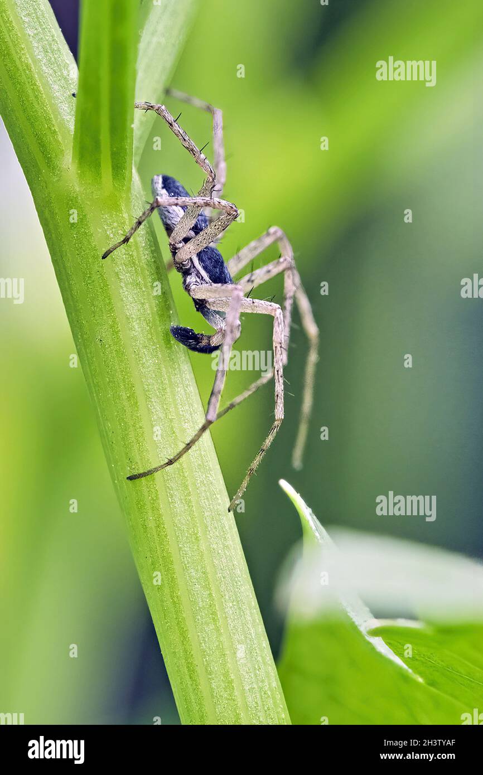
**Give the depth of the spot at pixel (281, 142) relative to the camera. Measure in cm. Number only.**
3.2

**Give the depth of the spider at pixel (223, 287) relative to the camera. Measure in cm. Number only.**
2.9

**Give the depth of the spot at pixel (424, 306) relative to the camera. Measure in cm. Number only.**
3.5

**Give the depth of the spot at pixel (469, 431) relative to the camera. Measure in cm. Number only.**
3.4

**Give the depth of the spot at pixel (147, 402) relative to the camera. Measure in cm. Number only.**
2.1

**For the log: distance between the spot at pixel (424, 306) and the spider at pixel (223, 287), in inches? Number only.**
0.4

